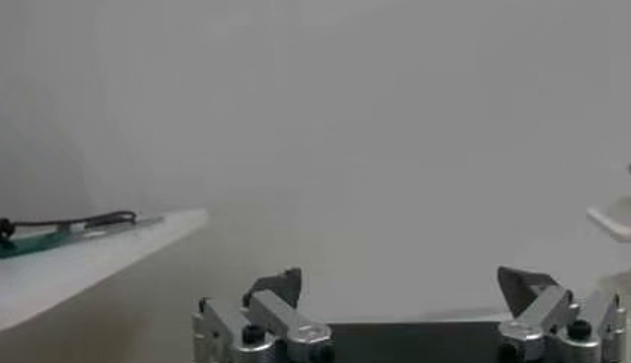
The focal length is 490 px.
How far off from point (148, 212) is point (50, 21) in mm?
314

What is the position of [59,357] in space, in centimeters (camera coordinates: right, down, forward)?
(-39.9, 27.6, 83.4)

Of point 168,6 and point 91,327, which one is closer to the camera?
point 168,6

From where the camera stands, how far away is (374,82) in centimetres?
66.7

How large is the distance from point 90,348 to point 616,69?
87.5 centimetres

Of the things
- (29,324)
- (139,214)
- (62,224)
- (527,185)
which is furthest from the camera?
(29,324)

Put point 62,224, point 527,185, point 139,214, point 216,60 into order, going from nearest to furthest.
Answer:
point 62,224 < point 527,185 < point 216,60 < point 139,214

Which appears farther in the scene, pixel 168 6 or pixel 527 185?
pixel 168 6

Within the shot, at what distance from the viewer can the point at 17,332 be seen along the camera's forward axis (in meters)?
0.845

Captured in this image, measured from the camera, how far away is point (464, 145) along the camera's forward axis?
65.3 centimetres

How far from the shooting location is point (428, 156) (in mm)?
665

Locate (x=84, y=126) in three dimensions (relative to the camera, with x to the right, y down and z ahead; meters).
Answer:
(-0.338, -0.083, 0.767)

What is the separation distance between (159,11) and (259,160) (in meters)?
0.256

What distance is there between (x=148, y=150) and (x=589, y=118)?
2.044 ft

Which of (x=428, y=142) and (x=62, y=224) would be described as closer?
(x=62, y=224)

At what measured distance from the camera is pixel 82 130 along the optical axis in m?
0.769

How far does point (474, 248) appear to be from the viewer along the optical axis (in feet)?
2.197

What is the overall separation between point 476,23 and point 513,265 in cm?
33.6

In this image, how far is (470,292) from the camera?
2.229 ft

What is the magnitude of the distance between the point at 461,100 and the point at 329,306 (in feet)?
1.147

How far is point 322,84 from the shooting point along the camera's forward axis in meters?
0.682

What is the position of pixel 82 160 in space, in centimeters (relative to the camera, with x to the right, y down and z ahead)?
(-34.3, -3.2, 77.5)

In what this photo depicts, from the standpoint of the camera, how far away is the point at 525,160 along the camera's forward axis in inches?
25.11
